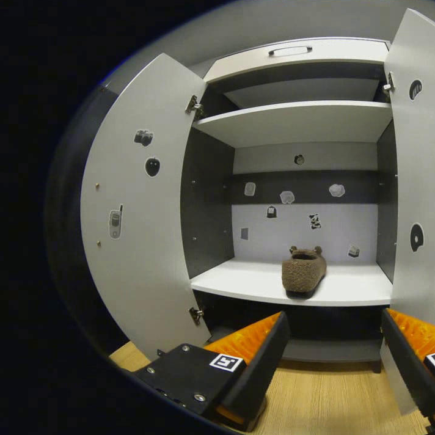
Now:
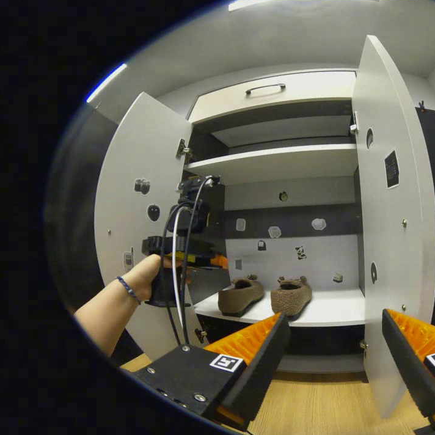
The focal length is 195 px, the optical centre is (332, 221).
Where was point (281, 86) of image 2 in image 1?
[307, 47]
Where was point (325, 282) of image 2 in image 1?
[340, 256]
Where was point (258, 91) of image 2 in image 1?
[282, 52]
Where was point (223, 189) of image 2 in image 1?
[232, 151]
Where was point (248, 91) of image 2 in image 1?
[271, 51]
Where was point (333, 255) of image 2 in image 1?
[350, 225]
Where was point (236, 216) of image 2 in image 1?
[246, 180]
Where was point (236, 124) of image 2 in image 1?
[254, 83]
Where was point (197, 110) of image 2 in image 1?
[214, 71]
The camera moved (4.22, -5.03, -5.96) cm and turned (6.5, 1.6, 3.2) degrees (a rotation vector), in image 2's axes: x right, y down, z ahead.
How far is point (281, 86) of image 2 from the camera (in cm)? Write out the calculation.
Match in image 1: (307, 47)
Lens distortion: too large to triangulate
Depth: about 43.8 cm
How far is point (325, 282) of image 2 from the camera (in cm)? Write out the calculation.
Match in image 1: (340, 256)
Lens distortion: too large to triangulate
Depth: about 70.6 cm
